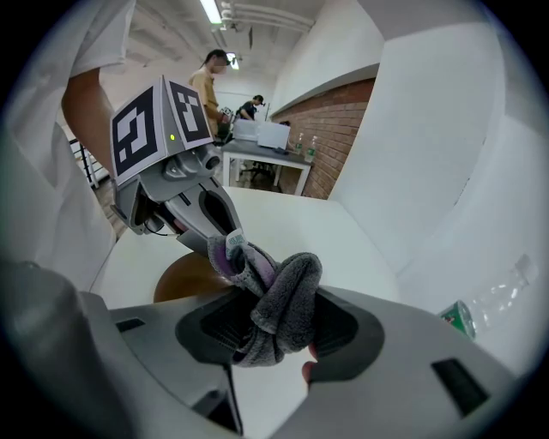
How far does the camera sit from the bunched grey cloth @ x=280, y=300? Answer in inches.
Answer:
Approximately 3.2 inches
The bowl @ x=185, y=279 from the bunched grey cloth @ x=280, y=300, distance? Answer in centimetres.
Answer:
Approximately 11.4 centimetres
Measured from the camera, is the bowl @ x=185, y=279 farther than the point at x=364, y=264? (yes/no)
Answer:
No
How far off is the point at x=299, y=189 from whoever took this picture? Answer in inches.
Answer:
Approximately 47.4 inches
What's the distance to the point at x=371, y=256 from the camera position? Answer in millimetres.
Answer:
Approximately 275 millimetres
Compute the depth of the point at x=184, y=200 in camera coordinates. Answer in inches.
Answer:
Approximately 4.0 inches
